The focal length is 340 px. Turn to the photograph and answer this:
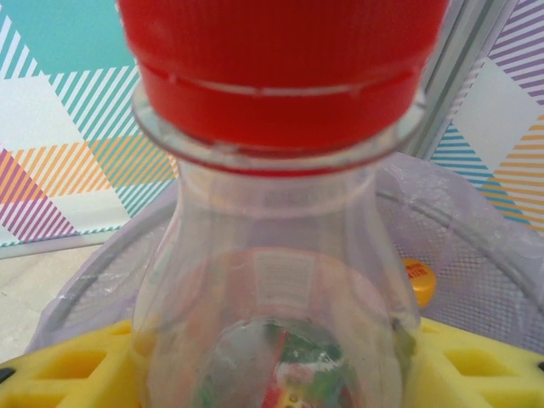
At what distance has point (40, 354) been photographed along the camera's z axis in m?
0.068

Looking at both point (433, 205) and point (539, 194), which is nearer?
point (433, 205)

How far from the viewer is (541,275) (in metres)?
0.163

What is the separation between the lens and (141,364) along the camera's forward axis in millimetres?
70

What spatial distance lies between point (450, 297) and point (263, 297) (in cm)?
18.0

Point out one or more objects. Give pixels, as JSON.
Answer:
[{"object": "red-capped bottle", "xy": [276, 238]}]

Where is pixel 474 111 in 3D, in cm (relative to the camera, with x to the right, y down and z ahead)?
(23.6, -10.7, 37.8)

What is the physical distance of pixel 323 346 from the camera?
2.59 inches

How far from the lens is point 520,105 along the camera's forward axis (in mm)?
320

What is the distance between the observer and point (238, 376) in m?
0.063

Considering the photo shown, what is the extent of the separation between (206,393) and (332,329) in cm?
2.7

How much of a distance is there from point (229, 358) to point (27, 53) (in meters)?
0.361

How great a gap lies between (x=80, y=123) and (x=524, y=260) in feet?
1.362

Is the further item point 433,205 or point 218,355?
point 433,205

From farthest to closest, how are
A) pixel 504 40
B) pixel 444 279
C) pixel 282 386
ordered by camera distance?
pixel 504 40 → pixel 444 279 → pixel 282 386

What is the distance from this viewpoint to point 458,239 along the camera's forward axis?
188 millimetres

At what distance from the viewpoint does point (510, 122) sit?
13.17 inches

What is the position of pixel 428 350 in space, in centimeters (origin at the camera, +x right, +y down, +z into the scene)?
(3.3, 3.0, 6.8)
